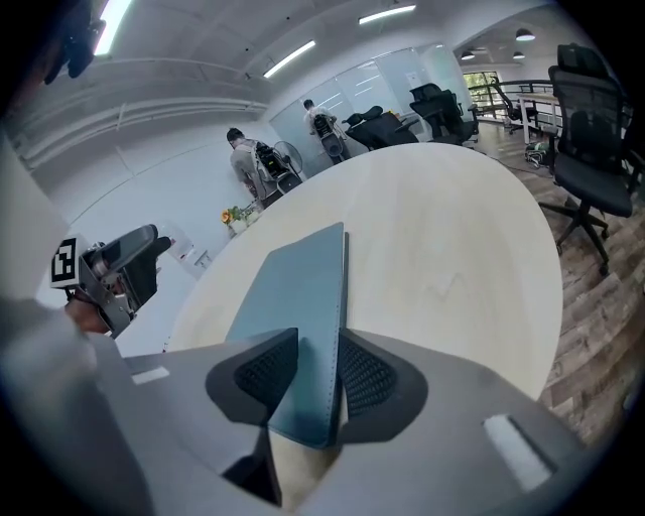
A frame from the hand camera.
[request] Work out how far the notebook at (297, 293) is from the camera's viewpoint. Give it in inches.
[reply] Around 6in.
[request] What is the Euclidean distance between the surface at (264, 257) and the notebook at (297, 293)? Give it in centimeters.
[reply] Around 19cm.
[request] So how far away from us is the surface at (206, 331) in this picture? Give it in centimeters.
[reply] Around 22cm.
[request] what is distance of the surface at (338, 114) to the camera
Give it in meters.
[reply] Around 3.09m.
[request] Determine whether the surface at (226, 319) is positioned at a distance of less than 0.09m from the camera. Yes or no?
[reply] No.
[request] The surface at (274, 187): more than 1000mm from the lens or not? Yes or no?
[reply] Yes.
